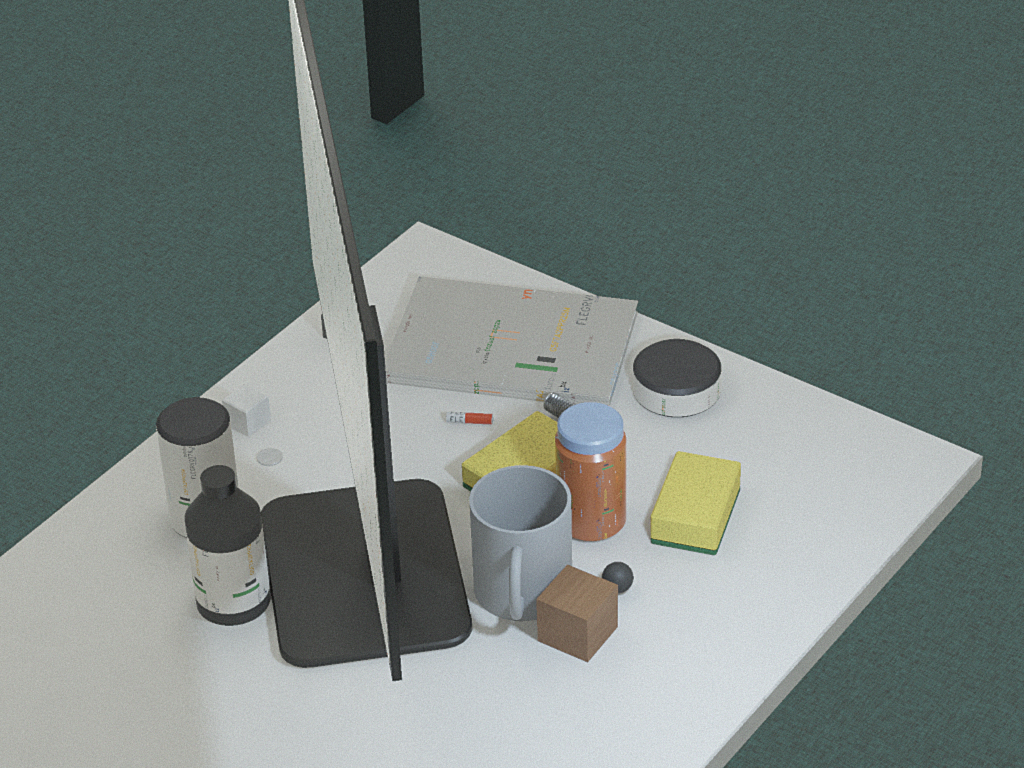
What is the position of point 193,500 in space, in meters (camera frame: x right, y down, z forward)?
(-0.286, 0.105, 2.486)

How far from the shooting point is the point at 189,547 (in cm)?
240.1

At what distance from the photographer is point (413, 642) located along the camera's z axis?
239.8 cm

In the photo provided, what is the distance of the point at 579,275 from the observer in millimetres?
4146

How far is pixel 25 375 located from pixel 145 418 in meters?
0.21

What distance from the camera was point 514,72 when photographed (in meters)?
4.58

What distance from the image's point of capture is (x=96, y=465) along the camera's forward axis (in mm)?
3841

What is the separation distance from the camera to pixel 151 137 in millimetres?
4462

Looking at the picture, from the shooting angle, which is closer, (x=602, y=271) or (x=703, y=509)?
(x=703, y=509)

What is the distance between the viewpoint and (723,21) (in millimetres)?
4683

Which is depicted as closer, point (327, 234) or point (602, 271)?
point (327, 234)

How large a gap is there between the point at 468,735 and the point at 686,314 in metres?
1.81

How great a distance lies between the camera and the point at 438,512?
2527 mm

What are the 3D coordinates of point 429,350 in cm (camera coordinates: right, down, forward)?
(-8.1, -3.3, 270.3)

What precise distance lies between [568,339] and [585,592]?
1.303 ft

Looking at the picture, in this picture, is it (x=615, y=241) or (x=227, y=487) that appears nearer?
(x=227, y=487)

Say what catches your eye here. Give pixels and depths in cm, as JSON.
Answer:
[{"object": "can", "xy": [191, 450], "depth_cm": 244.8}, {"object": "monitor", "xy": [329, 521], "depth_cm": 252.2}]

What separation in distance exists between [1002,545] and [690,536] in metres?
1.28
